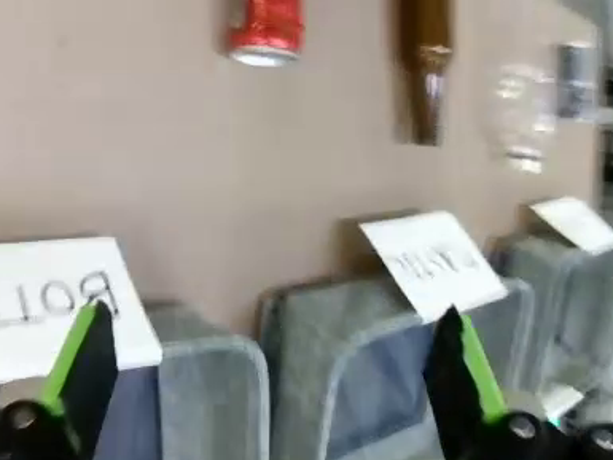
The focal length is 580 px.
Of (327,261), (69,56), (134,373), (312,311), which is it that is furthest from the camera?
(327,261)

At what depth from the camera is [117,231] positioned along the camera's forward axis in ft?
1.259

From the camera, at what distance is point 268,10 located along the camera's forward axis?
38.8 cm

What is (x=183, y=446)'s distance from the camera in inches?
16.68

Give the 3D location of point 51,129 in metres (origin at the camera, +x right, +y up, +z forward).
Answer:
(-0.163, 0.063, 0.341)

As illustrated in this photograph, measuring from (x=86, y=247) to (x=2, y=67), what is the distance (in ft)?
0.412

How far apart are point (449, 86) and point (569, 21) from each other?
1.197ft

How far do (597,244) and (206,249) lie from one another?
1.749ft

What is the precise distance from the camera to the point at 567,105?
0.767 m

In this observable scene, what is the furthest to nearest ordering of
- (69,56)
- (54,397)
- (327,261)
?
(327,261)
(69,56)
(54,397)

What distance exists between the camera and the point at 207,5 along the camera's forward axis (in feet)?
1.315

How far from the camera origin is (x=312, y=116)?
18.98 inches

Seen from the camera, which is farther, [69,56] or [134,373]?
[134,373]

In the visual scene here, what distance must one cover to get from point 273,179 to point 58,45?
201 mm

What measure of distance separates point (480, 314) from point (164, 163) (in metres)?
0.395

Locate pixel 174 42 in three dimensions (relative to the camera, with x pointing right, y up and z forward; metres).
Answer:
(-0.093, 0.134, 0.388)

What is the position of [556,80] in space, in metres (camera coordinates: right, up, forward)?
(0.373, 0.210, 0.779)

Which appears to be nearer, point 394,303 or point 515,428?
point 515,428

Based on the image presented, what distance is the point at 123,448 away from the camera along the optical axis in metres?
0.406

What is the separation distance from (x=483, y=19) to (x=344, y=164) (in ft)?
0.941

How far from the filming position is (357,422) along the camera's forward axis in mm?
573

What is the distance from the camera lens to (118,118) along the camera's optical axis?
370 millimetres
